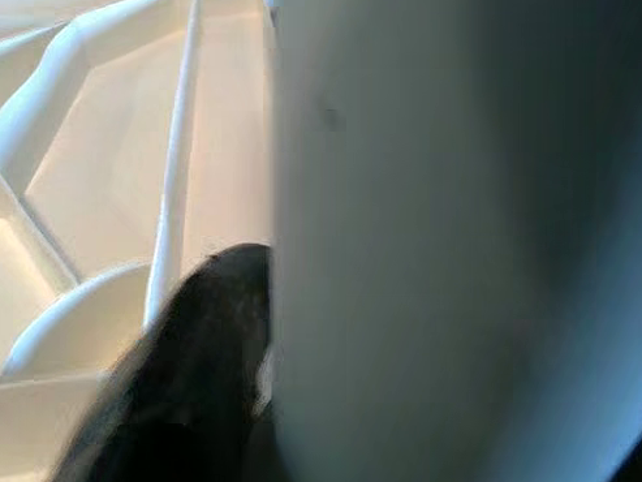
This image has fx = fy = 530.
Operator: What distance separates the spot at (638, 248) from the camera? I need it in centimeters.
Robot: 4.9 cm
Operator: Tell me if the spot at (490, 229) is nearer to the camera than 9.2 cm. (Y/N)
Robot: Y
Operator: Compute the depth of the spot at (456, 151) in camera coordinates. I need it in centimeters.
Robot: 4.5 cm
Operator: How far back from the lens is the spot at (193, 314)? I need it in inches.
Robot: 2.7 in
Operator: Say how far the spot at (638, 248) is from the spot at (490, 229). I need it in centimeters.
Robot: 1.5 cm
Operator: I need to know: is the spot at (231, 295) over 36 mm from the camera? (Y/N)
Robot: Y
